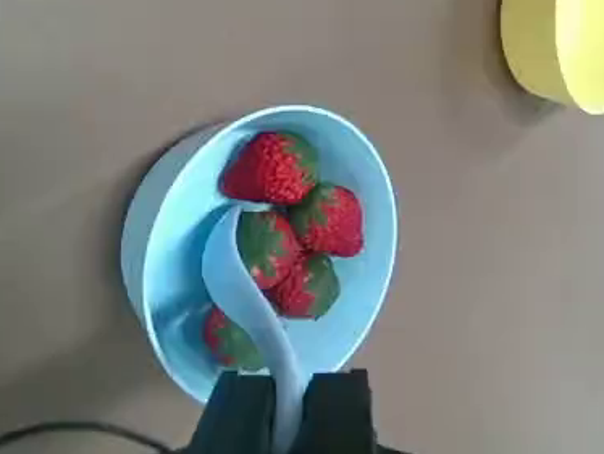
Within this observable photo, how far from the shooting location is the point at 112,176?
241 millimetres

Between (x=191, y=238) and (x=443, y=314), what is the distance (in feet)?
0.630

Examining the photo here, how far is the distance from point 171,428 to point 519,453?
0.315 metres

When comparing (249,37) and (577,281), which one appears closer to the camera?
(249,37)

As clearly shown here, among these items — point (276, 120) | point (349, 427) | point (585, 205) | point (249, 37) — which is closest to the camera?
point (349, 427)

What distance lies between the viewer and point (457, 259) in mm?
387

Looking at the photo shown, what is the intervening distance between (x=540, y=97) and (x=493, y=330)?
162 millimetres

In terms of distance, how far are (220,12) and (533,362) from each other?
357mm

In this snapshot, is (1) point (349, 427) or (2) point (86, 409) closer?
(1) point (349, 427)

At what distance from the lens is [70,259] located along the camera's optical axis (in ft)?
0.778

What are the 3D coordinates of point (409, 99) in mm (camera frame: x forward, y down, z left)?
(334, -69, -58)

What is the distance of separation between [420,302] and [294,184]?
15.8 cm

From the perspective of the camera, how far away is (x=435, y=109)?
1.145 ft

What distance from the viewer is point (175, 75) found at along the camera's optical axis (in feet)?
0.816

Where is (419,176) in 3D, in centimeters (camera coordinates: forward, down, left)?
(35.0, -2.8, -6.6)

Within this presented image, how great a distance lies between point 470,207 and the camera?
38.6cm

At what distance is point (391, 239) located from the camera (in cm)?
27.4

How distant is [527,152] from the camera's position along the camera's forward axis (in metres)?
0.414

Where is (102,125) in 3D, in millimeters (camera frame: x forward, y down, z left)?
(235, -38, 74)

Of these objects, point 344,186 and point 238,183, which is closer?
point 238,183

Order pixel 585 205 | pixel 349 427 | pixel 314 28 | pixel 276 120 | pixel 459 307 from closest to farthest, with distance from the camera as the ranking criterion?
pixel 349 427 → pixel 276 120 → pixel 314 28 → pixel 459 307 → pixel 585 205

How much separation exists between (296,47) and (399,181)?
9.9cm

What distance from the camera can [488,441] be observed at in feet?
1.476
